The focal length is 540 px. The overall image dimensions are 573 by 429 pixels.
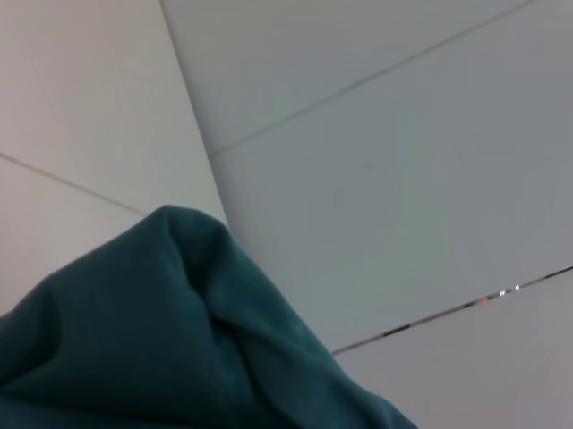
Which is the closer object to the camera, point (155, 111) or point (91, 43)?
point (91, 43)

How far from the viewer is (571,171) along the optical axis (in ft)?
2.457

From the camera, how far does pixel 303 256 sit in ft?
2.818

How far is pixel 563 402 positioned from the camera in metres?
0.702

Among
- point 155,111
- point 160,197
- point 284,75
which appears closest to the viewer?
point 160,197

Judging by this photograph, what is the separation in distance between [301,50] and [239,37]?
0.124 metres

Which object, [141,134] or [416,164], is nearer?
[141,134]

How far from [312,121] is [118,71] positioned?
0.315m

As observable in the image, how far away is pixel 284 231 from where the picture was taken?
2.880ft

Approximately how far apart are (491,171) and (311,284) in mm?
312

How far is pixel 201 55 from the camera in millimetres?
994

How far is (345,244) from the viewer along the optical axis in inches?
33.04

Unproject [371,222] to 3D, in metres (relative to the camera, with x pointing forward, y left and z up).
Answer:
(0.831, -0.137, -0.007)

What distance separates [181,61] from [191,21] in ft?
0.253

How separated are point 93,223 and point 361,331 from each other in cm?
44.3

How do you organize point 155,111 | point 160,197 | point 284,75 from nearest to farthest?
1. point 160,197
2. point 155,111
3. point 284,75

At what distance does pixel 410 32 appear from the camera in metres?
0.865

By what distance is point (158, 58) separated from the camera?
2.978 ft

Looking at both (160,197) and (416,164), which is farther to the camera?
(416,164)

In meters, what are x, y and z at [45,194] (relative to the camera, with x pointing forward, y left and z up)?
(0.472, 0.202, 0.021)

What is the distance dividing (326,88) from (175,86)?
0.842ft

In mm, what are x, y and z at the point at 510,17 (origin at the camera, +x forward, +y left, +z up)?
(816, -340, 299)

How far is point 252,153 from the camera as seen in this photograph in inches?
36.37
